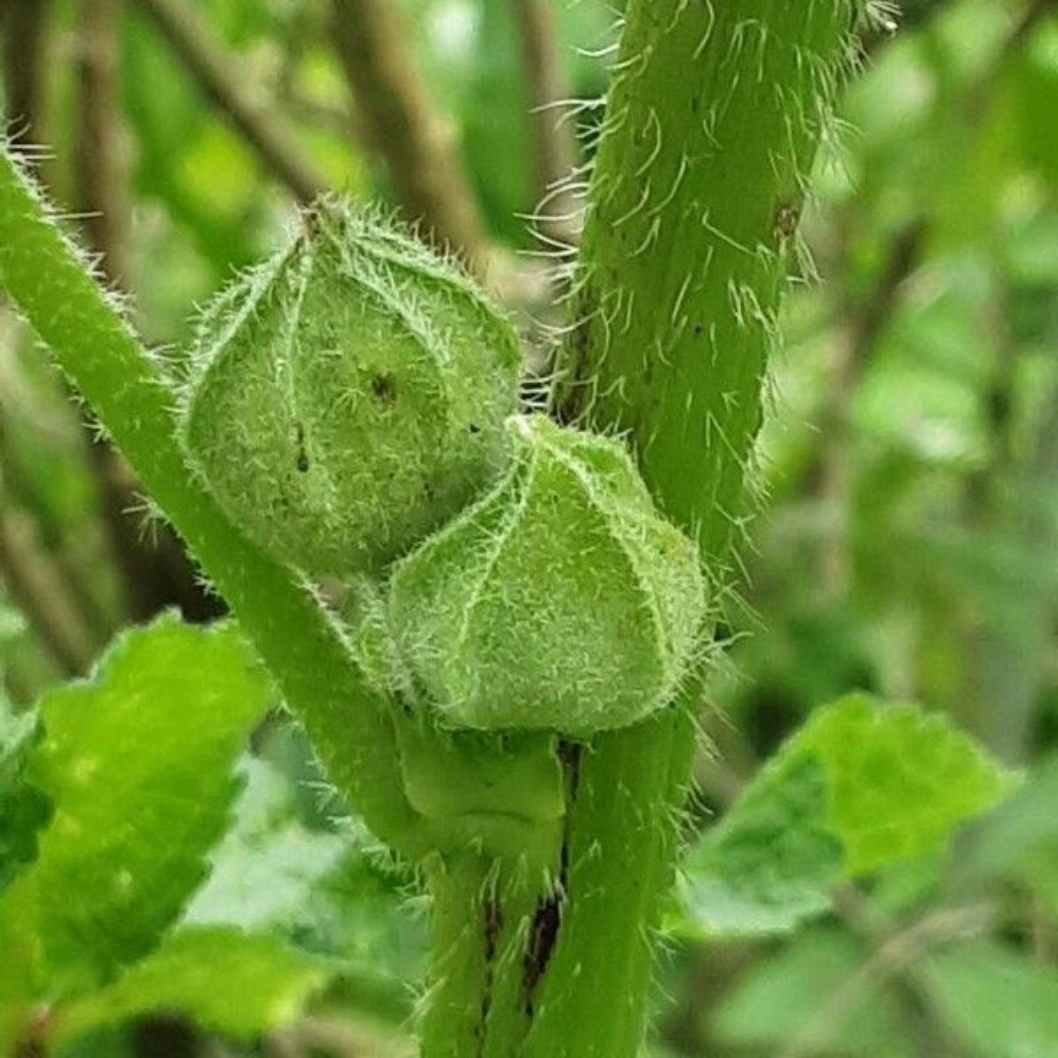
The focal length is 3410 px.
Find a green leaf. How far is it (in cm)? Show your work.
Position in the image: (834, 815)
Edges: (686, 907), (965, 737)
Span in pixels = sqrt((965 - 686)^2 + (907 - 737)^2) = 327 px
True span ≈ 1.9 cm
Depth = focal length * true span / span in pixels = 3410 * 1.9 / 327 = 19.8 cm
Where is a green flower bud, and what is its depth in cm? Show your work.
Position in the image: (350, 394)
Edges: (286, 559), (409, 238)
Span in pixels = sqrt((409 - 286)^2 + (559 - 238)^2) = 344 px
True span ≈ 1.5 cm
Depth = focal length * true span / span in pixels = 3410 * 1.5 / 344 = 14.9 cm
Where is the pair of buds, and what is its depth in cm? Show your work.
Position in the image: (439, 485)
Edges: (238, 284), (651, 713)
Span in pixels = sqrt((651 - 238)^2 + (713 - 284)^2) = 595 px
True span ≈ 2.6 cm
Depth = focal length * true span / span in pixels = 3410 * 2.6 / 595 = 14.9 cm
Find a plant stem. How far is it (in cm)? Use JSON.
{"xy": [476, 960], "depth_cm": 15.8}
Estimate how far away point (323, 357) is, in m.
0.147
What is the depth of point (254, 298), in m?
0.148
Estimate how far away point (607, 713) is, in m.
0.148
